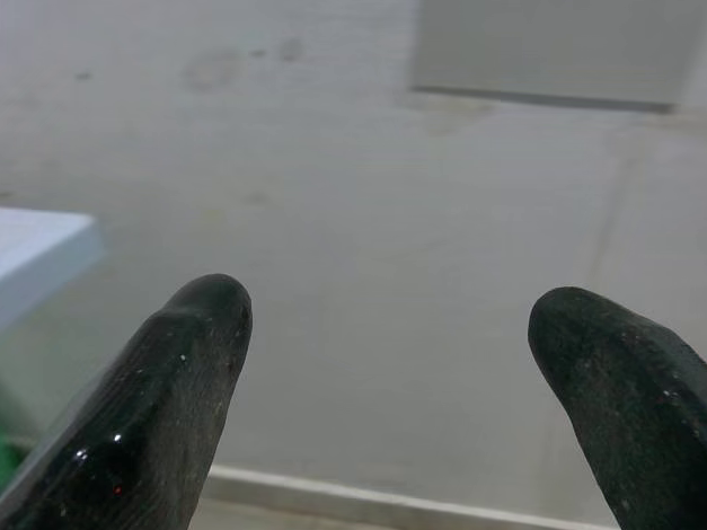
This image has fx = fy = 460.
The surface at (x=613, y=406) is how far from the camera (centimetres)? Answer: 7.4
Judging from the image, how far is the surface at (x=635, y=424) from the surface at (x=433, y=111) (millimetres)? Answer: 543
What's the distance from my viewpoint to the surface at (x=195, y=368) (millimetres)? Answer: 72
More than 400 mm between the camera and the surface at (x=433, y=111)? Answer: Yes.
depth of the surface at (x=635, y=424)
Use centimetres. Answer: 6.8
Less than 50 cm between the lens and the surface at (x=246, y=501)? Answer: No.
